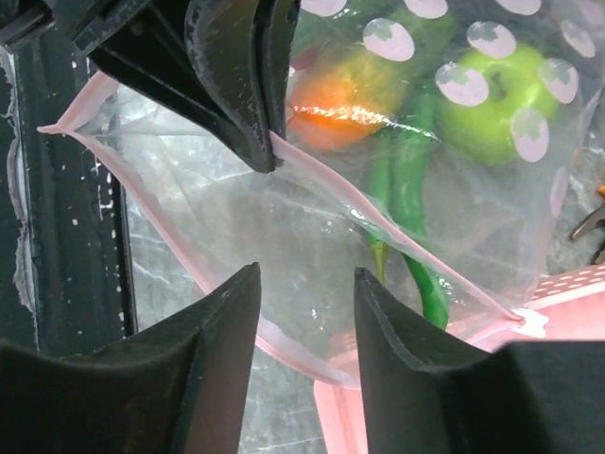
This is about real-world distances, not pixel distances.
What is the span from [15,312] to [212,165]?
0.584ft

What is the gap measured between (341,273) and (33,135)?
0.251 m

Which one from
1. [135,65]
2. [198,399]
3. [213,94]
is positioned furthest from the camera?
[135,65]

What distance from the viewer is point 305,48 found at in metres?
0.216

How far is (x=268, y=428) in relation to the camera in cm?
30.7

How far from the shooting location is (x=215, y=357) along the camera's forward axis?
0.087 m

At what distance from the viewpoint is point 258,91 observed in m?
0.131

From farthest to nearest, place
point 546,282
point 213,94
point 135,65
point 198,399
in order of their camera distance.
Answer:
point 546,282, point 135,65, point 213,94, point 198,399

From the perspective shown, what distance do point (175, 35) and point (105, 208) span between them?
220 millimetres

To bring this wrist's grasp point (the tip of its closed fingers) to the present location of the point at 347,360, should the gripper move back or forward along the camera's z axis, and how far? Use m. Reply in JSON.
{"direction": "forward", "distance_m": 0.073}

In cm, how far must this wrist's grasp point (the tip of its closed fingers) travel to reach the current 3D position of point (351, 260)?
16.5

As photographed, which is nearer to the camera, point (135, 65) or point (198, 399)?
point (198, 399)

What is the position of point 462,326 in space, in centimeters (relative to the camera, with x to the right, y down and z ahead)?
(9.1, 5.6, 22.7)

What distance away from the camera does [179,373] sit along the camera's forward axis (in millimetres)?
67

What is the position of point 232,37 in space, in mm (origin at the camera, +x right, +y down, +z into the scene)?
(-17, -45, 98)

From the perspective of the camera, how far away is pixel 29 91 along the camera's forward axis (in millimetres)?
310

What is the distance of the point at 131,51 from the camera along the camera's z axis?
0.437ft

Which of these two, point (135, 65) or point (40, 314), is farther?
point (40, 314)

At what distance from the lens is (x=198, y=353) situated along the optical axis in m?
0.078

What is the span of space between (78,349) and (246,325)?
0.245 metres

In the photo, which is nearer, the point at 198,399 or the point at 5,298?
the point at 198,399

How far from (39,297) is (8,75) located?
6.54 inches

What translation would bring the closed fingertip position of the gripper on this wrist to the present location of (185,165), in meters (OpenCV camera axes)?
(-0.088, -0.064, 0.163)

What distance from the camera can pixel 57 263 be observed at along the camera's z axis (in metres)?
0.309

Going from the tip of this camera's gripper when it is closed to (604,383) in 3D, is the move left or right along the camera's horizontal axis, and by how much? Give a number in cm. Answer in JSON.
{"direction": "right", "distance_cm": 2.2}

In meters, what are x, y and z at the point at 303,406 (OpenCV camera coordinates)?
(0.001, 0.134, 0.308)
